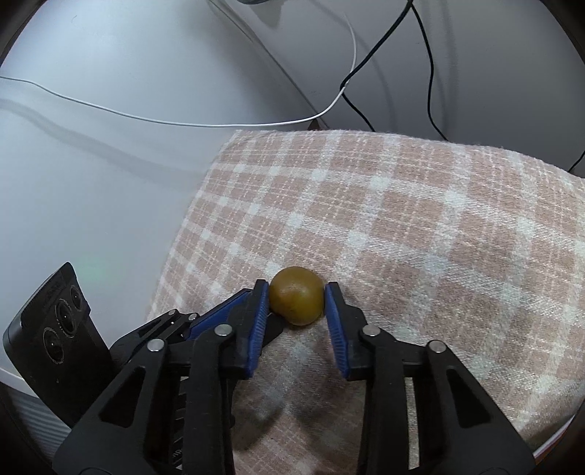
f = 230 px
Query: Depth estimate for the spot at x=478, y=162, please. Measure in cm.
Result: About 9.7 centimetres.
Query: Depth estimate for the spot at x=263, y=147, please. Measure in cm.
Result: About 21.5 centimetres.
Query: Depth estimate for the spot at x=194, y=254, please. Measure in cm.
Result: About 21.9 centimetres.
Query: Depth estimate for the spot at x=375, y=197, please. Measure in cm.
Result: About 13.1 centimetres.
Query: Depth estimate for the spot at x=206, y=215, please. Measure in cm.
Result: About 23.3 centimetres.
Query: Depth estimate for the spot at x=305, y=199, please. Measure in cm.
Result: About 16.3 centimetres.
